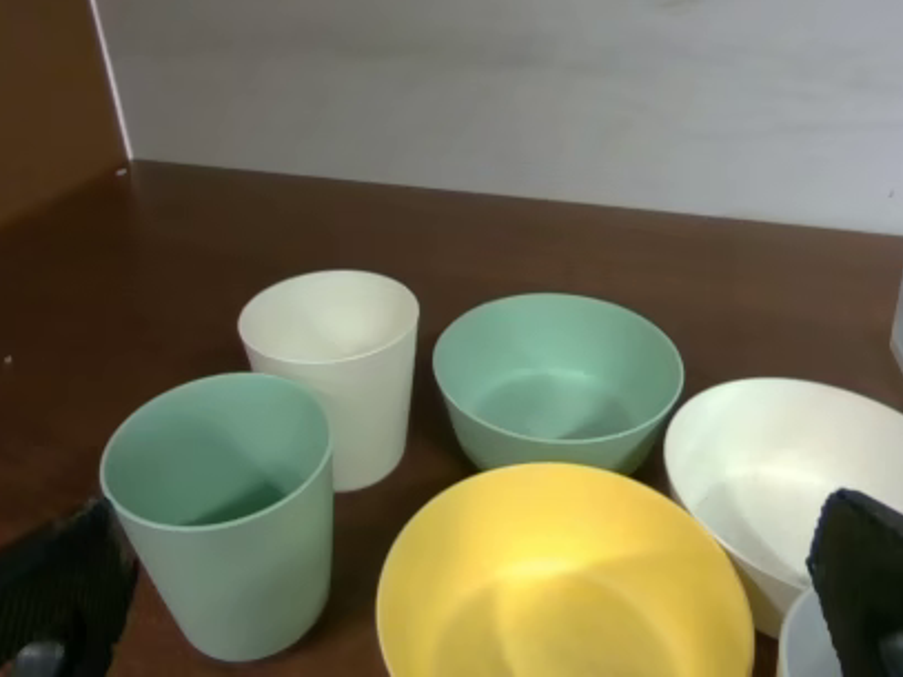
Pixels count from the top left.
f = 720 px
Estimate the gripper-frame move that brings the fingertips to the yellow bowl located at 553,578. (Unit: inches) Move 1.2 inches right, 6.3 inches down and 5.3 inches forward.
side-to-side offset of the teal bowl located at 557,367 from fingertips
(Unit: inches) Maybe 1.7 inches right.
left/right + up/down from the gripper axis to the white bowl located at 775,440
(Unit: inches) The sideways and vertical offset from the gripper's axis to the white bowl located at 775,440 is 5.5 inches right and 5.8 inches down.
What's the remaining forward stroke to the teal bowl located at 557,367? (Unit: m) Still 0.275 metres.
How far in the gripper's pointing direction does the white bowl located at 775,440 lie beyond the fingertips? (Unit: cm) Approx. 20.2 centimetres.
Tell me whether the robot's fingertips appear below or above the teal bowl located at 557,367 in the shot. In the shot, the robot's fingertips are below the teal bowl located at 557,367.
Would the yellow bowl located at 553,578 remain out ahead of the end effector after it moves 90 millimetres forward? Yes
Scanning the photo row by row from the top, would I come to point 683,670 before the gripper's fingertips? No.
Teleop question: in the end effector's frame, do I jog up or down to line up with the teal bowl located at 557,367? In the end effector's frame, pointing straight at the teal bowl located at 557,367 requires the gripper to move down.
